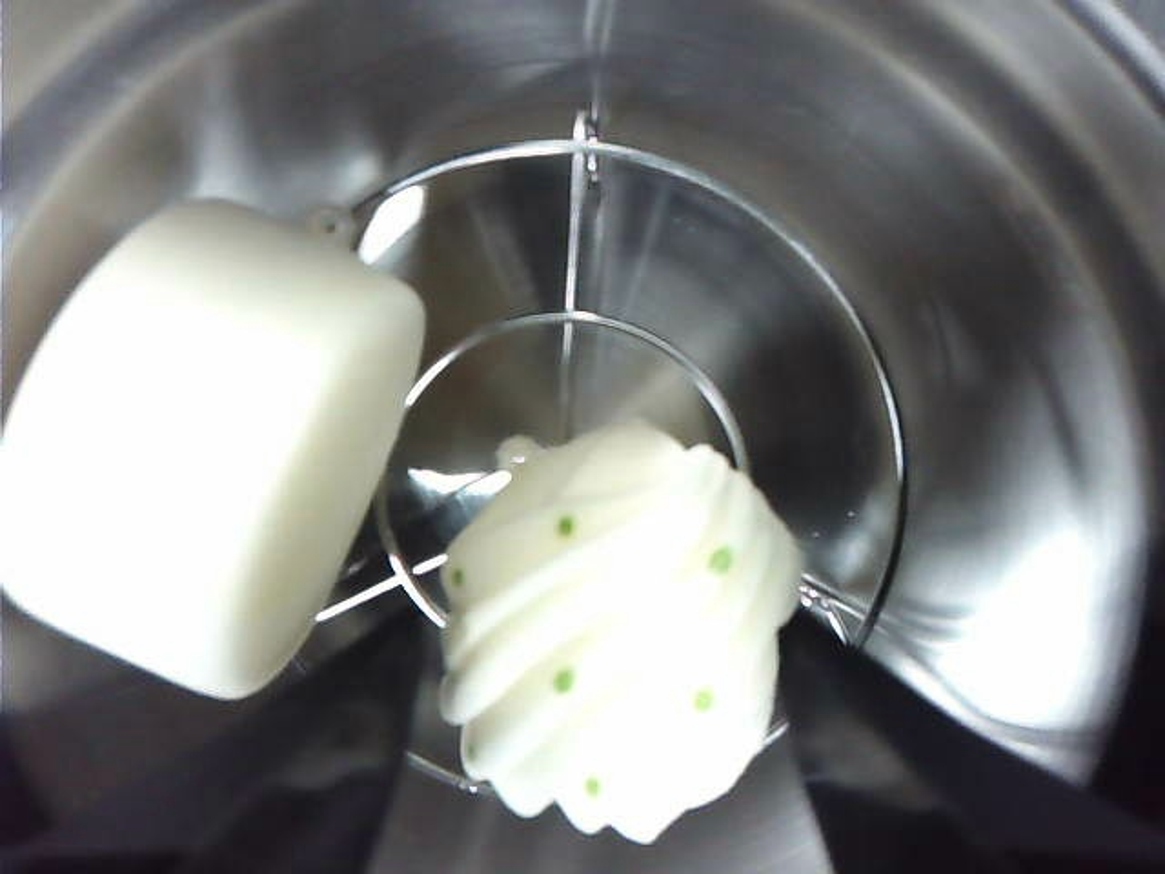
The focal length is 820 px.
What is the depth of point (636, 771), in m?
0.102
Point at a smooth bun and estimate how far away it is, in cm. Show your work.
Location: (202, 447)
Endpoints: (102, 651), (292, 229)
Apparent size = √((292 - 102)² + (651 - 229)²) = 463 px
True size ≈ 5.4 cm
Distance = focal length · true size / apparent size = 820 · 5.4 / 463 = 9.6 cm
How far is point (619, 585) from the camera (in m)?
0.100
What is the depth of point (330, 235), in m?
0.123
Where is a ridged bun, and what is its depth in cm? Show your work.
Location: (619, 629)
Endpoints: (569, 820), (653, 429)
Apparent size = √((653 - 569)² + (820 - 429)²) = 400 px
True size ≈ 5.1 cm
Distance = focal length · true size / apparent size = 820 · 5.1 / 400 = 10.5 cm
